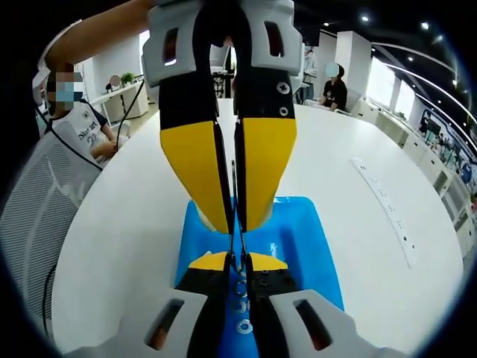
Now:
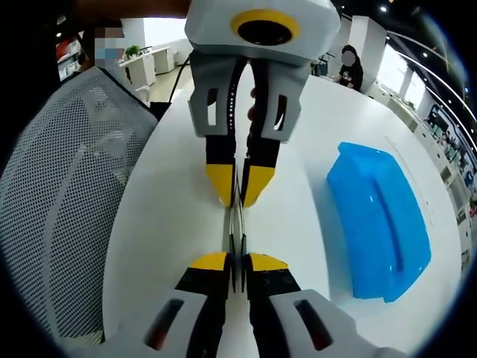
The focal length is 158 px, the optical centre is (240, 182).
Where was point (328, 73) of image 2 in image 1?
[314, 96]
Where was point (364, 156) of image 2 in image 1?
hidden
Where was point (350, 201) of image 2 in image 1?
hidden
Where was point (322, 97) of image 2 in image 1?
hidden
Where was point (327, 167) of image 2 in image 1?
hidden
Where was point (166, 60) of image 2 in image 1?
hidden
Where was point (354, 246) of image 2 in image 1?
hidden
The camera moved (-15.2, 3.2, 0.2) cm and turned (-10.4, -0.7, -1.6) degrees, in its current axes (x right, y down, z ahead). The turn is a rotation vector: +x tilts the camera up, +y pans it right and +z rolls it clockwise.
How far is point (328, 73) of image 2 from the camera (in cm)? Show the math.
In image 1: (314, 96)
Lens distortion: too large to triangulate
Estimated depth ≈ 182.1 cm
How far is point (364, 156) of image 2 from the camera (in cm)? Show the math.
In image 1: hidden, so can't triangulate
Estimated depth ≈ 15.2 cm
